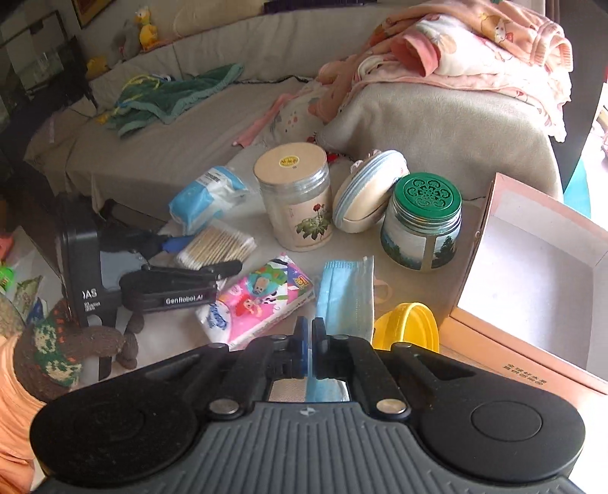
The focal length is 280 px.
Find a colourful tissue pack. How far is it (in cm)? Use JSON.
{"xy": [258, 304], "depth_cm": 26.3}
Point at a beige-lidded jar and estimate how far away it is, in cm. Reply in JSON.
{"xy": [295, 198], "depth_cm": 26.3}
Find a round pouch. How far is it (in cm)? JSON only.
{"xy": [369, 201], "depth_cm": 25.8}
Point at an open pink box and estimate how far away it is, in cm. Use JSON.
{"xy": [532, 266], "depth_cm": 25.6}
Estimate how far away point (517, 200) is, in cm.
26.7
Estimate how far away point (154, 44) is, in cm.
106.3
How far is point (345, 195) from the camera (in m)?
0.257
